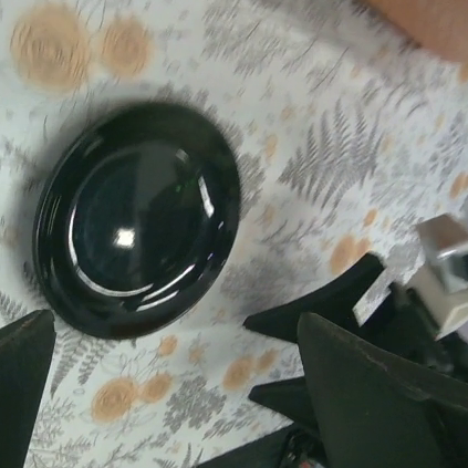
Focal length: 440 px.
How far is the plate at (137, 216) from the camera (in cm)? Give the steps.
Physical size ≈ 14.2 cm
Edges: (79, 328), (195, 112)
Size in pixels = √((195 − 79)² + (328 − 112)²) = 245 px
Distance from the camera = focal length × physical size / size in pixels = 440 × 14.2 / 245 = 25.5 cm
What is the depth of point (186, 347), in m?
0.360
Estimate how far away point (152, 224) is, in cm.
27.3
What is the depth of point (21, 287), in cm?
24.3
